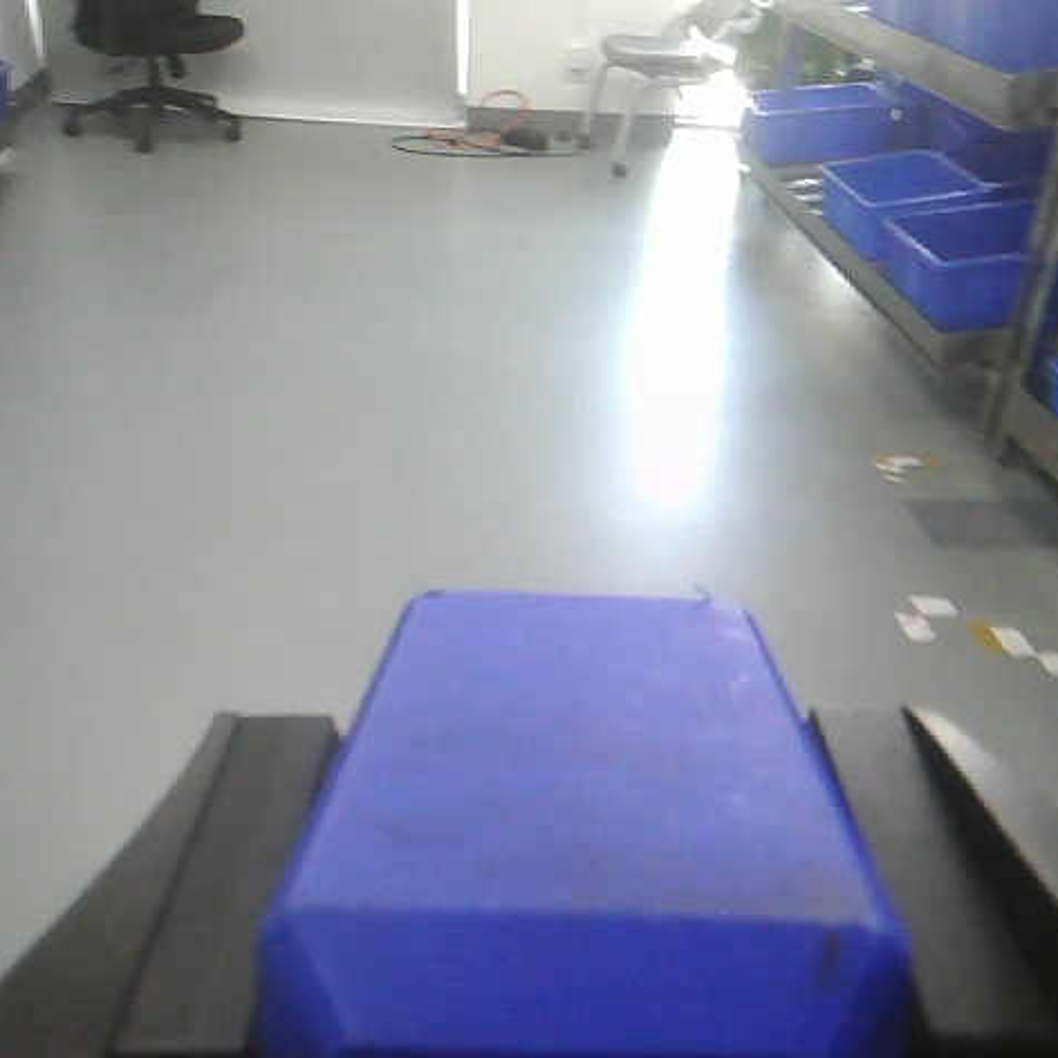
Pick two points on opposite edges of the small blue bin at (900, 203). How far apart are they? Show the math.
Actual span ≈ 41.5 cm
Edge pixels: (825, 216), (984, 190)
Span in pixels = √((984 − 825)² + (216 − 190)²) = 161 px
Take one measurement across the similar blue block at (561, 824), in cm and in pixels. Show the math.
Actual span ≈ 4.1 cm
Edge pixels: (310, 824), (852, 824)
Span in pixels = 852 − 310 = 542 px
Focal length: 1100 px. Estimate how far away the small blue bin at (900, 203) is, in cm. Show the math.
Depth = focal length × actual span ÷ span in pixels = 1100 × 41.5 ÷ 161 = 283.5 cm
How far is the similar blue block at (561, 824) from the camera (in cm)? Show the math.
Depth = focal length × actual span ÷ span in pixels = 1100 × 4.1 ÷ 542 = 8.3 cm
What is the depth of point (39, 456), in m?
2.092
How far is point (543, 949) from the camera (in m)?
0.072
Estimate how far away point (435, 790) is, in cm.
8.7
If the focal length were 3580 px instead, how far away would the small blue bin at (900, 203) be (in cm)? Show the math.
Depth = focal length × actual span ÷ span in pixels = 3580 × 41.5 ÷ 161 = 922.8 cm
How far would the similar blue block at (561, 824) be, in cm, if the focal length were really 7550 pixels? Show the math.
Depth = focal length × actual span ÷ span in pixels = 7550 × 4.1 ÷ 542 = 57.1 cm
